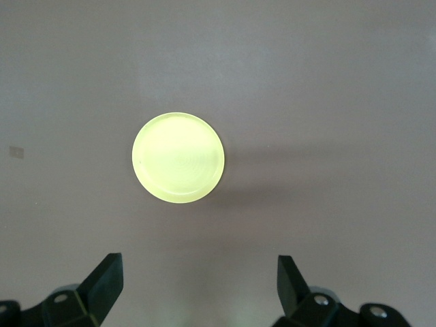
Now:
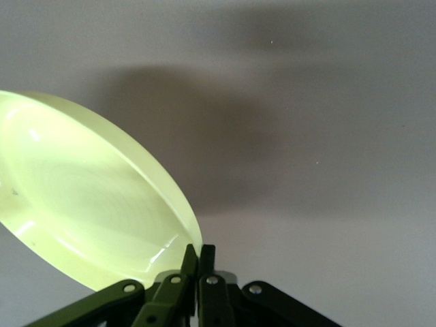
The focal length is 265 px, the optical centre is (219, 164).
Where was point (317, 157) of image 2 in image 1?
[267, 142]
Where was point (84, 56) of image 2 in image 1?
[148, 96]
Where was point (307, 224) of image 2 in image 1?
[270, 188]
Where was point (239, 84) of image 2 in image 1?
[224, 106]
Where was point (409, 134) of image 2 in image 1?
[309, 125]
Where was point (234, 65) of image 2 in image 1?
[221, 97]
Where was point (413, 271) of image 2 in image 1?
[341, 218]
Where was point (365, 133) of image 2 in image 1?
[288, 127]
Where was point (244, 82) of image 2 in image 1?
[227, 104]
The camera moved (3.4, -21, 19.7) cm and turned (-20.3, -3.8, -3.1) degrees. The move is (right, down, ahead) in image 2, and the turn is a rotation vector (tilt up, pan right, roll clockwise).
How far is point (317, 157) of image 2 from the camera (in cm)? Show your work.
Same point in image 1: (267, 142)
Lens distortion: small
Without the rotation = (267, 142) rotated by (20.3, 3.8, 3.1) degrees = (295, 43)
Shift in y = 43 - 157 = -114 px
Pixels from centre = 43 - 164 = -121 px
Depth = (focal length * move down - pixels from centre * move ahead) / shift = (265 * (-21) - (-121) * 19.7) / (-114) = (-5565 - (-2383.7)) / (-114) = -3181.3 / (-114) = 27.9 cm
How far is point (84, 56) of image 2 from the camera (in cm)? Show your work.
Same point in image 1: (148, 96)
Lens distortion: small
Without the rotation = (148, 96) rotated by (20.3, 3.8, 3.1) degrees = (163, -21)
Shift in x = 163 - 84 = 79 px
Pixels from centre = 163 - 219 = -56 px
Depth = (focal length * move right - pixels from centre * move ahead) / shift = (265 * 3.4 - (-56) * 19.7) / 79 = (901 - (-1103.2)) / 79 = 2004.2 / 79 = 25.4 cm
